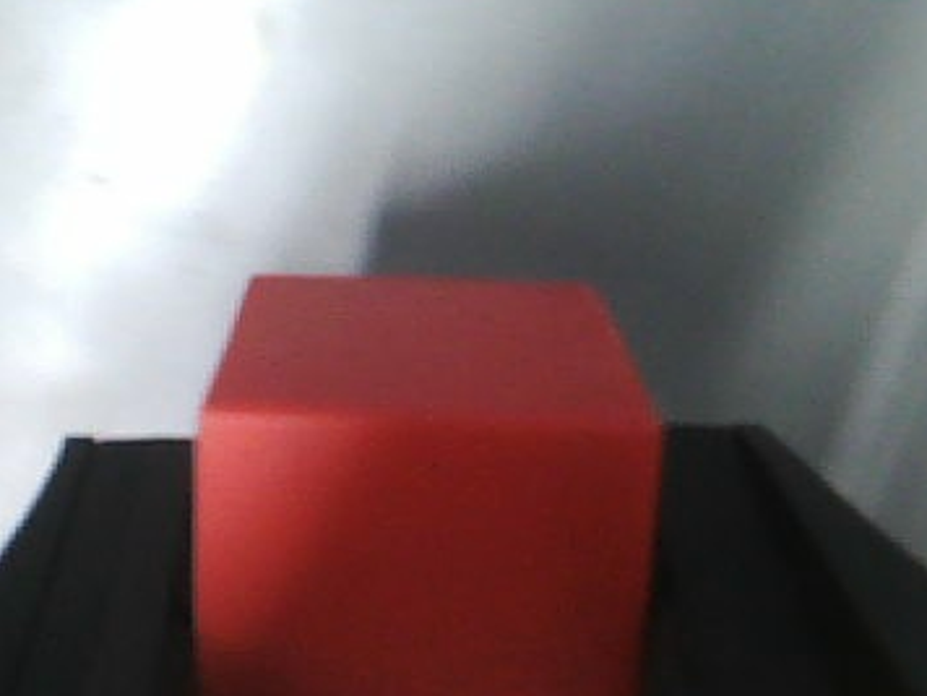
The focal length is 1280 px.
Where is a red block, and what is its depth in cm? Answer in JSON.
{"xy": [430, 452], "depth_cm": 8.9}
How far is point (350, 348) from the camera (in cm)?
10.1
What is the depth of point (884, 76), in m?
0.19
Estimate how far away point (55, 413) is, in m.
0.19
